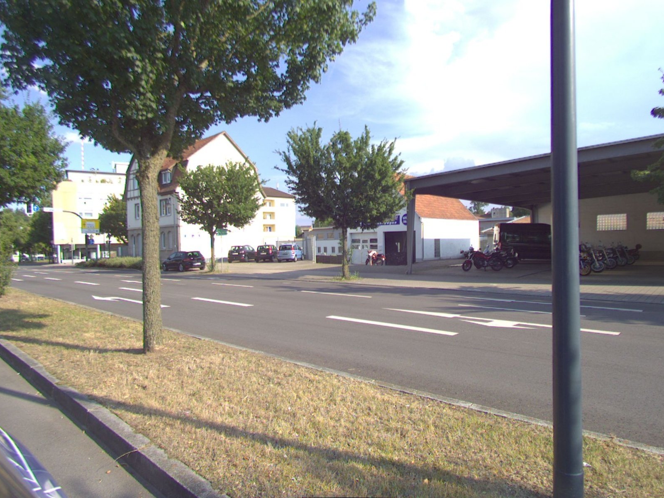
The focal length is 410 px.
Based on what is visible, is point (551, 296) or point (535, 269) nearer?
point (551, 296)

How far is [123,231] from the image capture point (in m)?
50.2

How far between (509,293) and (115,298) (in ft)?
42.6

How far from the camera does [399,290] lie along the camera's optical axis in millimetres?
15031

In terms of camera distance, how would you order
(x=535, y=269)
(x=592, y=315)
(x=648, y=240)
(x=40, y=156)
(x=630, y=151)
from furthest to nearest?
1. (x=648, y=240)
2. (x=535, y=269)
3. (x=630, y=151)
4. (x=40, y=156)
5. (x=592, y=315)

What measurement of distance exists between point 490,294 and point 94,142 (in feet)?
37.5

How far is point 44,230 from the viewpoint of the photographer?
81.6 metres

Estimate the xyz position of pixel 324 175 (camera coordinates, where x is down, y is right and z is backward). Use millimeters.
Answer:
(-3612, -342, -20888)

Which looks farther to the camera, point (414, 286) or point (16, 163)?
point (414, 286)

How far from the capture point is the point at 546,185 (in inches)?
945

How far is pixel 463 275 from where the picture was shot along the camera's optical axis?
19962 mm

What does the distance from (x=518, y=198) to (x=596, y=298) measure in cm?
1877

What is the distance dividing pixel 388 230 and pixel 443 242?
4963 mm

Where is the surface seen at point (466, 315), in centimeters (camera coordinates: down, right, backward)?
(142, 295, -898)

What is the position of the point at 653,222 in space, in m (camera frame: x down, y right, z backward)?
(-1.88, 23.68, -29.68)

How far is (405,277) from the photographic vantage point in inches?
798

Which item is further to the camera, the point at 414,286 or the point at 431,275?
the point at 431,275

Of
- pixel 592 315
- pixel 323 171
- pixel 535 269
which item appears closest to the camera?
pixel 592 315

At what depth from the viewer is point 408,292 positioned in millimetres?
14215

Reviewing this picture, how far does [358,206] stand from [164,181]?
27.1m

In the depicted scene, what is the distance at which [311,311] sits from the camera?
33.3ft

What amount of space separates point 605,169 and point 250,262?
29.7m

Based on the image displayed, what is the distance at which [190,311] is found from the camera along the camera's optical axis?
1033cm
